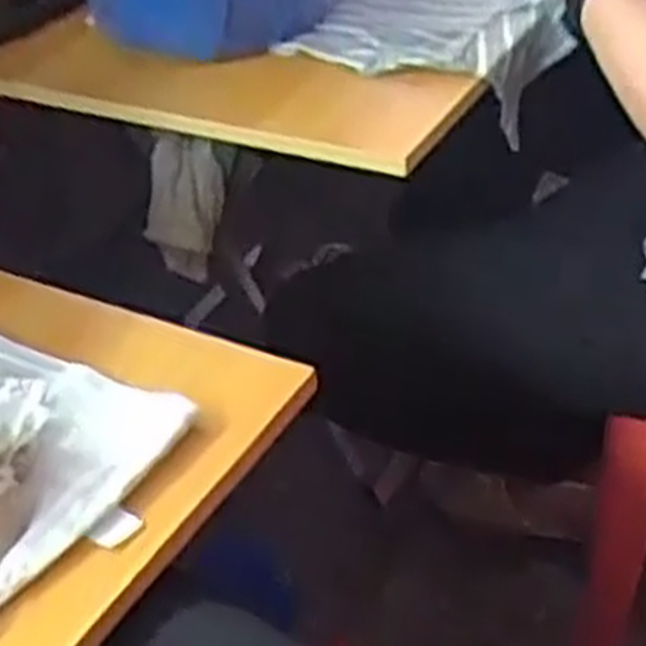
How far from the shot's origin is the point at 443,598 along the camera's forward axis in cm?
110.2

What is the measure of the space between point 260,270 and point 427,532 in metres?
0.298

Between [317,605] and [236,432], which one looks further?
[317,605]

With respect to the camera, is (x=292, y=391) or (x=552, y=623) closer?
(x=292, y=391)

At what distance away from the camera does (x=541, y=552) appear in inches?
43.23

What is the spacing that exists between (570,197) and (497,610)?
1.347ft

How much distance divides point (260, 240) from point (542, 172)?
0.890 feet

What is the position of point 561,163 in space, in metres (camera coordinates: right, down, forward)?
(0.183, -0.123, 0.899)

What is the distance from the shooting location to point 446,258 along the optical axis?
1006 mm

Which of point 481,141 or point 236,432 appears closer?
point 236,432

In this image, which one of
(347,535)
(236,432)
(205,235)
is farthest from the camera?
(347,535)

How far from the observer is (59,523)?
53.6 centimetres

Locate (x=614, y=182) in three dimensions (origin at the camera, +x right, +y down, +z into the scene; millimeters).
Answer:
(224, -108, 902)

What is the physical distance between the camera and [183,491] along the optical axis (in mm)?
566

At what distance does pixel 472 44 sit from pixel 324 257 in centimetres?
28.7

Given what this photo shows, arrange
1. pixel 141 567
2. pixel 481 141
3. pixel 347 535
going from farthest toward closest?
pixel 347 535, pixel 481 141, pixel 141 567

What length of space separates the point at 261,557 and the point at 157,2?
535 millimetres

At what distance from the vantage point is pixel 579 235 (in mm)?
951

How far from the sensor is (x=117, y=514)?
0.544 m

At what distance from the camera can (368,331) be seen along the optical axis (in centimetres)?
110.5

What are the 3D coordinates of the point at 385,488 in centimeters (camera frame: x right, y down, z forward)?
(6.0, 15.9, 111.9)

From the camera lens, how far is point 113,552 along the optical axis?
1.750ft

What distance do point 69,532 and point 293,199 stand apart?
51.9 centimetres
